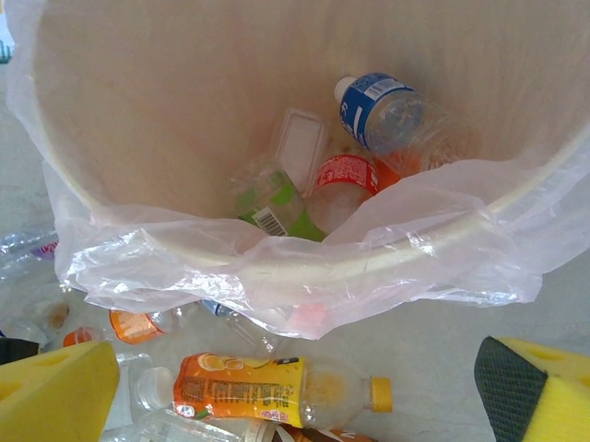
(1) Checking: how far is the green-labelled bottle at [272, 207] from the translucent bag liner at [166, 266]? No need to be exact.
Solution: About 0.20 m.
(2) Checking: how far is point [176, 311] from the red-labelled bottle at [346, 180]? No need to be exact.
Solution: About 0.24 m.
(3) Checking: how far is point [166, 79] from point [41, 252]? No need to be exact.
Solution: About 0.36 m.
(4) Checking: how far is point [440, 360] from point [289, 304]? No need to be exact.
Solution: About 0.31 m.
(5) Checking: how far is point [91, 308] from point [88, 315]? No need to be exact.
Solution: About 0.01 m.
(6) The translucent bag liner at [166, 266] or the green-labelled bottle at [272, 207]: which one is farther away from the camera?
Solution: The green-labelled bottle.
